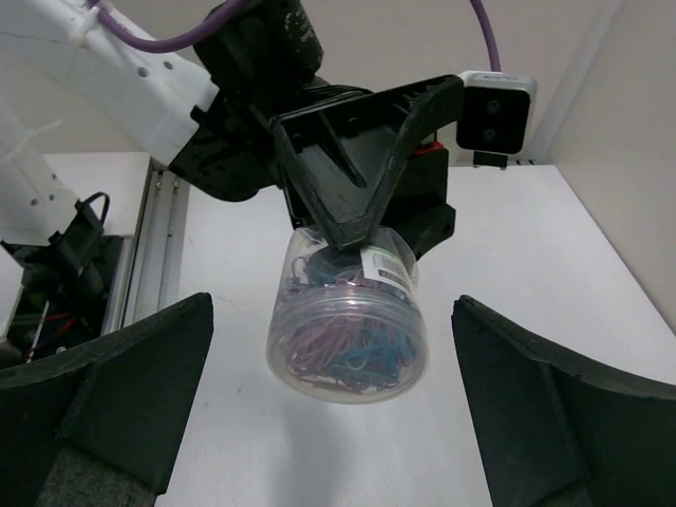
Kindly provide the distance between the jar @ (349,329) and the surface at (71,292). In mm, please. -> 472
Kindly provide the distance between the surface at (138,199) and the surface at (62,36). In mm, please. -> 432
Kindly provide the distance between the surface at (391,55) and the surface at (208,233). In mm, please. -> 401
